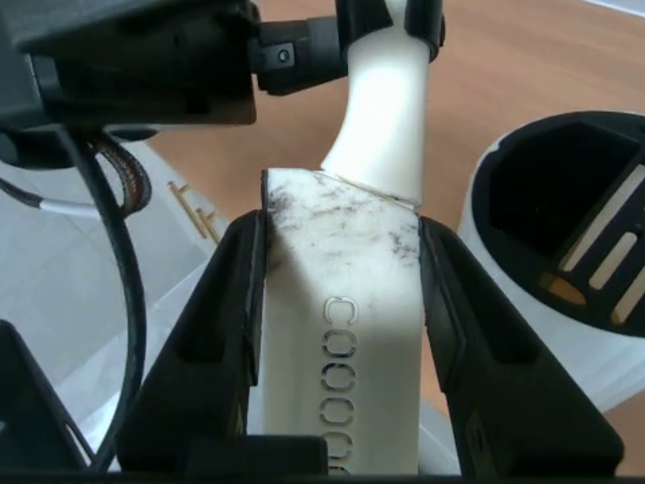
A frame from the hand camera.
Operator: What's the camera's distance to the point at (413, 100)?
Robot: The depth of the point at (413, 100) is 145 millimetres.
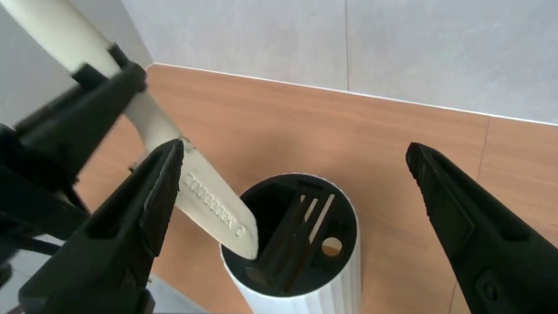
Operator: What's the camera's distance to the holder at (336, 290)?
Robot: The depth of the holder at (336, 290) is 311 millimetres.
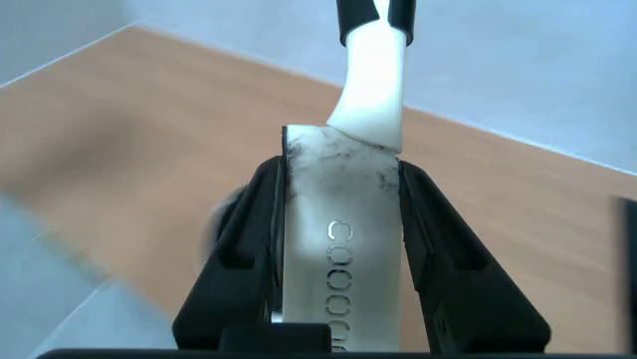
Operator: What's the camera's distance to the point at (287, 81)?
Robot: The depth of the point at (287, 81) is 793 millimetres.
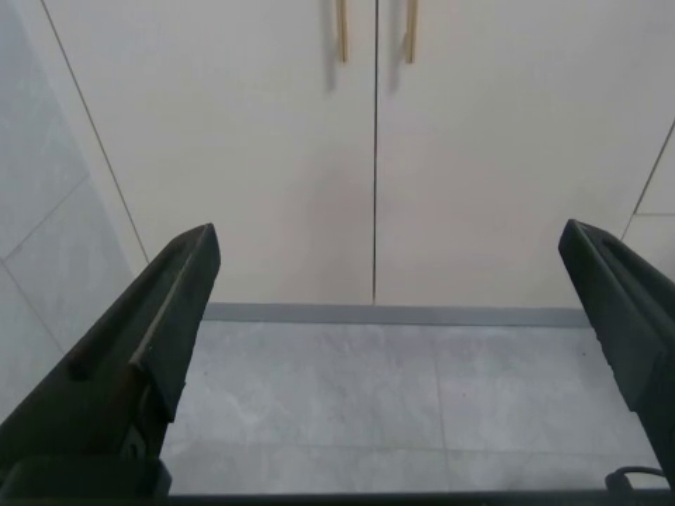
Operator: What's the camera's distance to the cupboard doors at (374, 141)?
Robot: The depth of the cupboard doors at (374, 141) is 641 millimetres.
